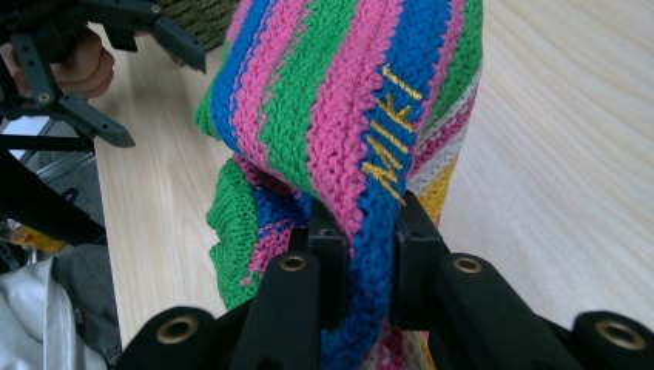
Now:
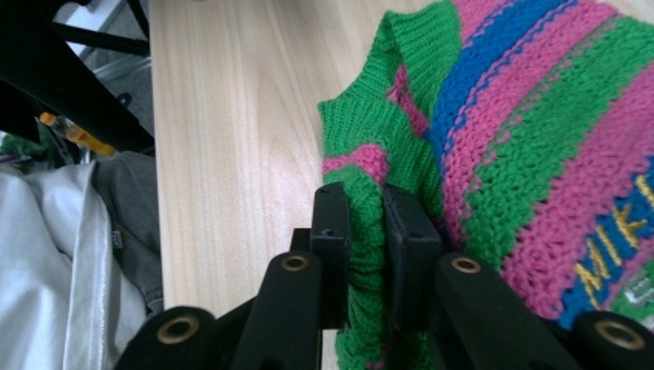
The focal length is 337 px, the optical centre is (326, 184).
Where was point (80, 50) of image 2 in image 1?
[21, 154]
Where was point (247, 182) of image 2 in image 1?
[169, 249]
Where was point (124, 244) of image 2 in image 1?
[84, 319]
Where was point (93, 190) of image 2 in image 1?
[54, 280]
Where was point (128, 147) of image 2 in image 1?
[82, 240]
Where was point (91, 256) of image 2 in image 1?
[58, 331]
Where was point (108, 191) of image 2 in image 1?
[67, 280]
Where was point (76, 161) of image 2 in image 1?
[21, 263]
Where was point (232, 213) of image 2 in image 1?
[161, 270]
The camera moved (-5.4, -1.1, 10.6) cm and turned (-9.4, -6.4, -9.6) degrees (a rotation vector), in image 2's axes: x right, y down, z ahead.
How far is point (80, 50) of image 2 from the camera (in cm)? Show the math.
In image 1: (21, 154)
Lens distortion: small
Without the rotation = (21, 154) rotated by (9.4, 6.4, 9.6) degrees = (86, 57)
Disparity in y = 57 - 50 = 7 px, too small to triangulate
Depth by eye ≈ 128.2 cm
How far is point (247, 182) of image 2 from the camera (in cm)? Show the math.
In image 1: (169, 249)
Lens distortion: small
Without the rotation = (169, 249) rotated by (9.4, 6.4, 9.6) degrees = (211, 169)
Disparity in x = 211 - 247 = -36 px
Pixels from centre = 211 - 326 = -115 px
Depth = (focal length * move right - pixels from centre * move ahead) / disparity = (337 * (-5.4) - (-115) * 10.6) / (-36) = (-1819.8 - (-1219)) / (-36) = -600.8 / (-36) = 16.7 cm
